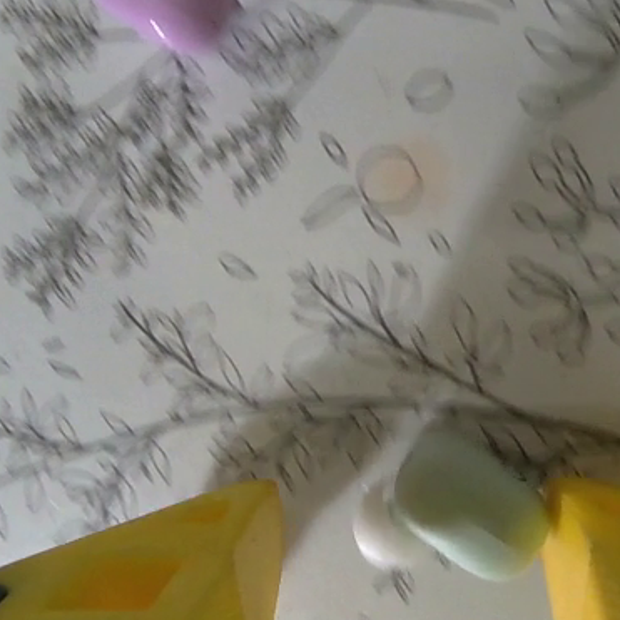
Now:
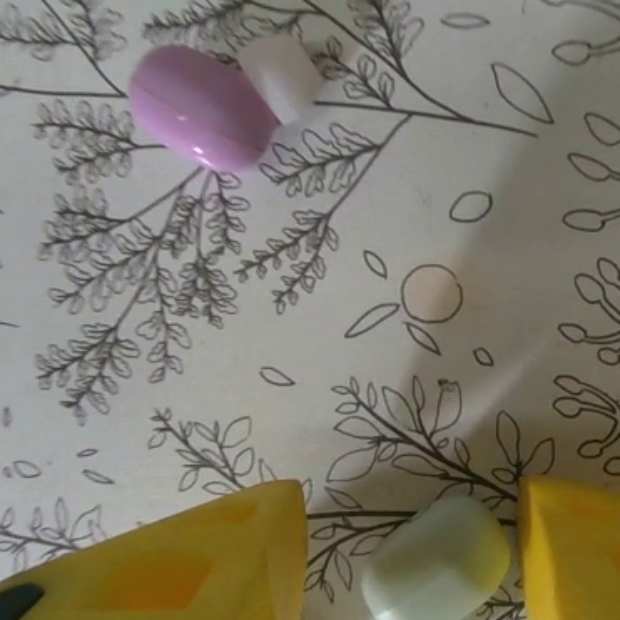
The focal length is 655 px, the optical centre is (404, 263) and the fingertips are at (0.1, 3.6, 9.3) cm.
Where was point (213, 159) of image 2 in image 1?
[172, 39]
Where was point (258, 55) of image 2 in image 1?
out of view
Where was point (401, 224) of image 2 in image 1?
[358, 106]
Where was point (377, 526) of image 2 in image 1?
[335, 413]
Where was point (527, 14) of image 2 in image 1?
out of view
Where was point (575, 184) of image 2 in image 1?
[532, 62]
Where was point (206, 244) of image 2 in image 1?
[166, 132]
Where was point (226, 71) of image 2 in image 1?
out of view
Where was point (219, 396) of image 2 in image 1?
[181, 286]
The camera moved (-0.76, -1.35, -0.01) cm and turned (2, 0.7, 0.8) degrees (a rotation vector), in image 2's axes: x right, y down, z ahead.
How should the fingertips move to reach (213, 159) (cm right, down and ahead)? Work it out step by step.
Match in image 1: (172, 39)
Lens distortion: small
Without the rotation = (172, 39) rotated by (-2, -0.7, -0.8) degrees = (163, 67)
Parallax in y = 67 − 159 = -92 px
Pixels from centre = 67 − 263 = -196 px
Depth = (focal length × move down − pixels from centre × move ahead) ÷ parallax = (655 × (-1.35) − (-196) × (-0.01)) ÷ (-92) = (-884.25 − 1.96) ÷ (-92) = -886.21 ÷ (-92) = 9.6 cm
Right of the camera = (x − centre x) × depth ÷ focal length = (213 − 404) × 9.6 ÷ 655 = -2.8 cm
Down from the camera = (y − centre y) × depth ÷ focal length = (159 − 263) × 9.6 ÷ 655 = -1.5 cm
From the fingertips = (right, down, depth) − fingertips = (-2.8, -1.5, 9.6) − (0.1, 3.6, 9.3) = (-2.9, -5.1, 0.3) cm
Between the fingers? no
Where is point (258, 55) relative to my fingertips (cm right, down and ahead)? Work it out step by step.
Match in image 1: out of view, so can't triangulate
Estimated depth ≈ 8.8 cm
Right of the camera = (x − centre x) × depth ÷ focal length = (258 − 404) × 8.8 ÷ 655 = -2.0 cm
Down from the camera = (y − centre y) × depth ÷ focal length = (55 − 263) × 8.8 ÷ 655 = -2.8 cm
From the fingertips = (right, down, depth) − fingertips = (-2.0, -2.8, 8.8) − (0.1, 3.6, 9.3) = (-2.1, -6.4, -0.5) cm
Between the fingers? no
